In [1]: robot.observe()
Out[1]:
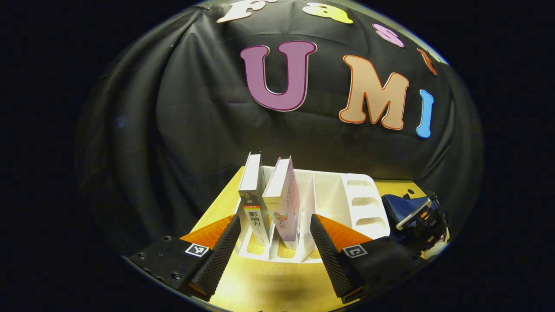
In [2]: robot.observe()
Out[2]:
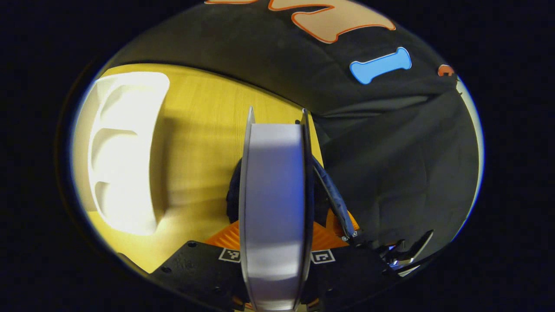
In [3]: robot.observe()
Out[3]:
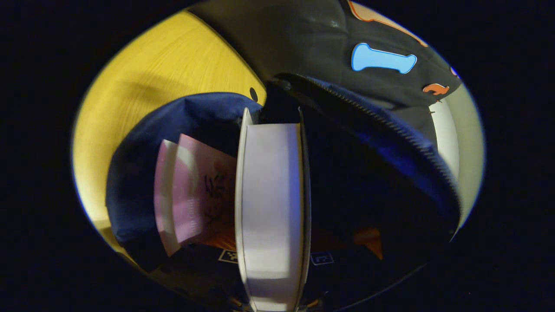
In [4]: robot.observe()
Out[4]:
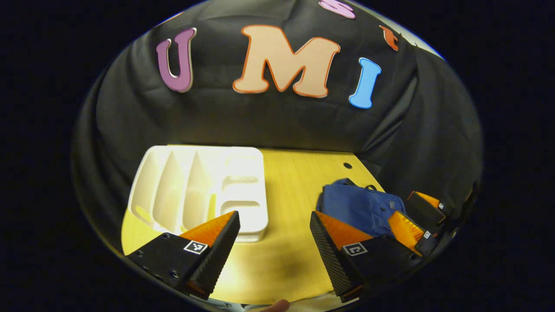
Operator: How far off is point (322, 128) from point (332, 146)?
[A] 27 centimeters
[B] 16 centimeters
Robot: [B] 16 centimeters
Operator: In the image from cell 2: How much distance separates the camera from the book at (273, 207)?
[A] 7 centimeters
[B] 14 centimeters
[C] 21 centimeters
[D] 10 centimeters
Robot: [A] 7 centimeters
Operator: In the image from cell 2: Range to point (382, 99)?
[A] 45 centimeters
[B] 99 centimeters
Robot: [A] 45 centimeters
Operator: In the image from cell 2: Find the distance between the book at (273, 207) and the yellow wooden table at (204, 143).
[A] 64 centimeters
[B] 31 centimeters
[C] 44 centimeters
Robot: [B] 31 centimeters
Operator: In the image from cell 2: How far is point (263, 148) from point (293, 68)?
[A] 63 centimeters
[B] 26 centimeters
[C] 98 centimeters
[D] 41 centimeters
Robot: [D] 41 centimeters
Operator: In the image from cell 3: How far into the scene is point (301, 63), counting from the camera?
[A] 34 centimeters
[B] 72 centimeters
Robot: [A] 34 centimeters
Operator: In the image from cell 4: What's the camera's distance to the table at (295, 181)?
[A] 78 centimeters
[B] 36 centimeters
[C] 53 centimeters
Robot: [C] 53 centimeters
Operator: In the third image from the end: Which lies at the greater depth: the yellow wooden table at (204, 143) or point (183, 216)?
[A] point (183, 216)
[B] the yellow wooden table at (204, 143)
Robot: [B] the yellow wooden table at (204, 143)
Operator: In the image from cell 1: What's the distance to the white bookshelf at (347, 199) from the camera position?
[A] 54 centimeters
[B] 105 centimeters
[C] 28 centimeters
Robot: [C] 28 centimeters
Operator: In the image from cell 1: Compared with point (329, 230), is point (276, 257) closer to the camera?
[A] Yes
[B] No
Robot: [B] No
